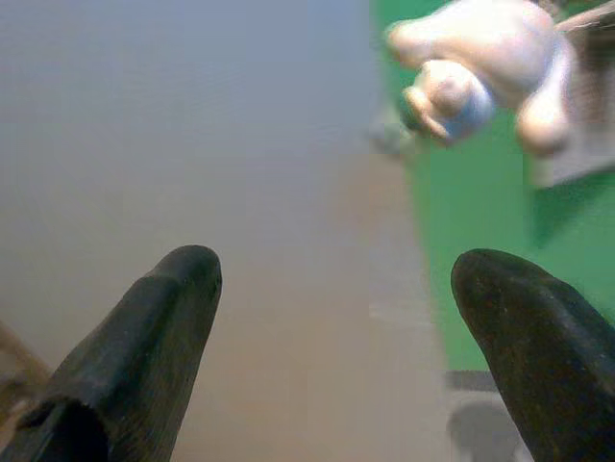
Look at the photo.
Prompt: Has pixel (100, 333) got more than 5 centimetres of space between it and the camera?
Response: Yes

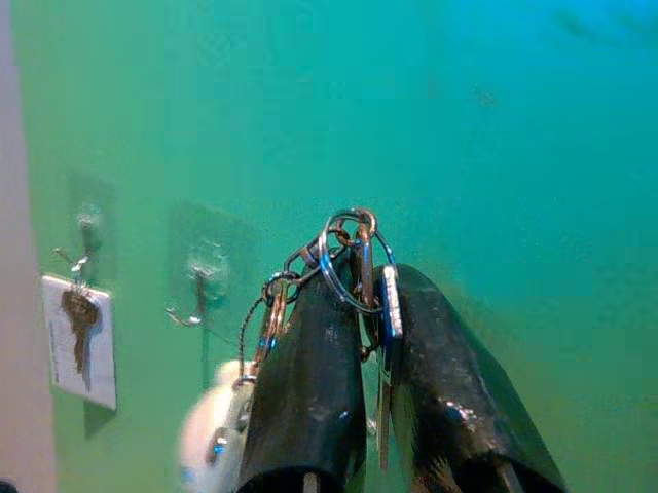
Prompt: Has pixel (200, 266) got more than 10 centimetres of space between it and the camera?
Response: Yes

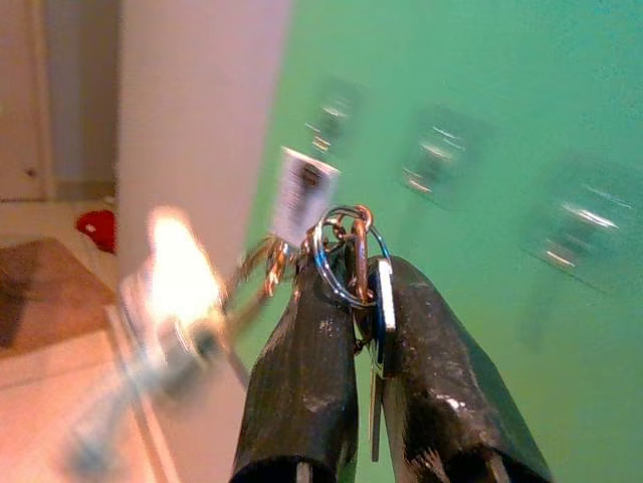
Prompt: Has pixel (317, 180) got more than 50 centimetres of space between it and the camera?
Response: No

